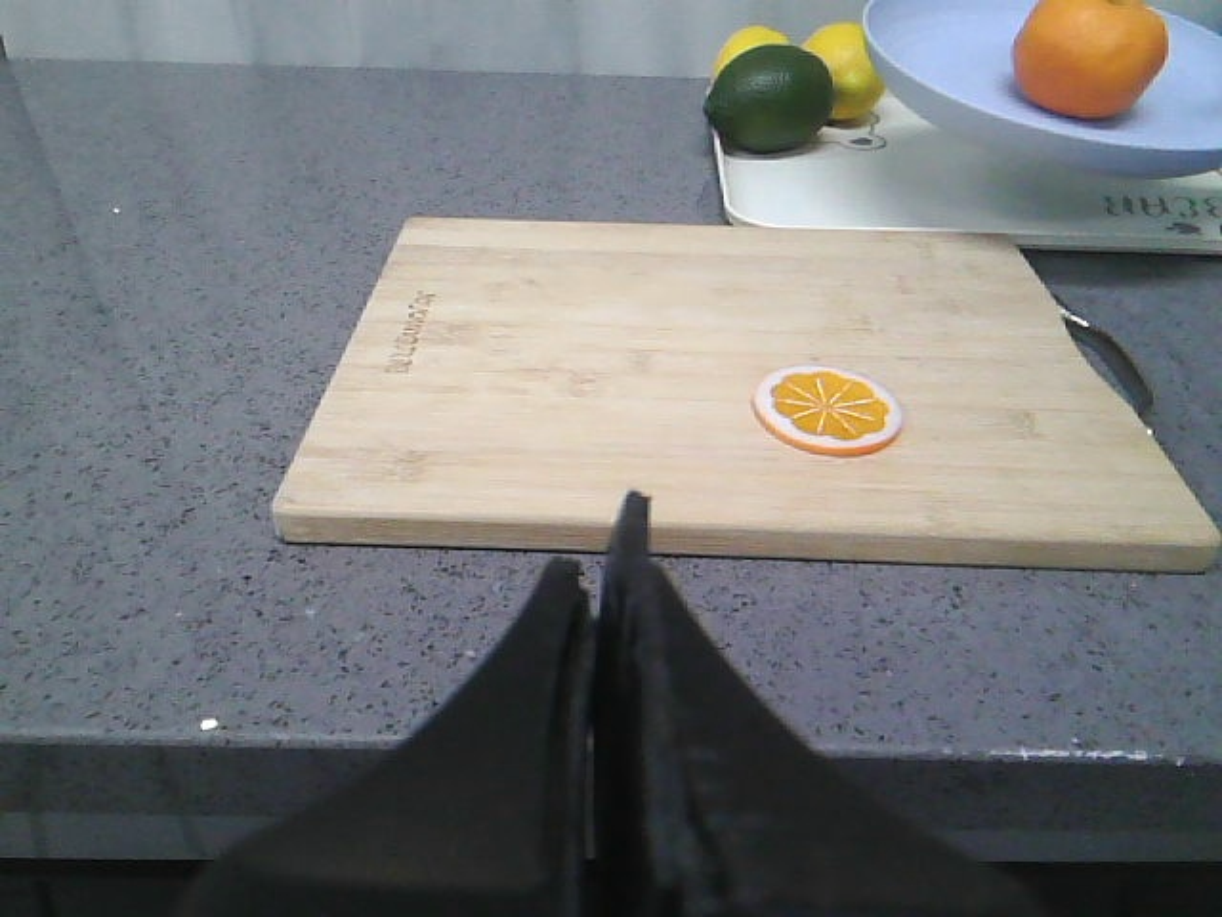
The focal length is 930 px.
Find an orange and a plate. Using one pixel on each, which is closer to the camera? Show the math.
Orange: pixel (821, 409), depth ≈ 37.1 cm
Plate: pixel (940, 52), depth ≈ 54.1 cm
Compare the depths: 37.1 < 54.1
Closer to the camera: orange
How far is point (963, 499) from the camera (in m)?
0.337
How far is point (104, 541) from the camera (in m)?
0.335
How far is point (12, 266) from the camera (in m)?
0.501
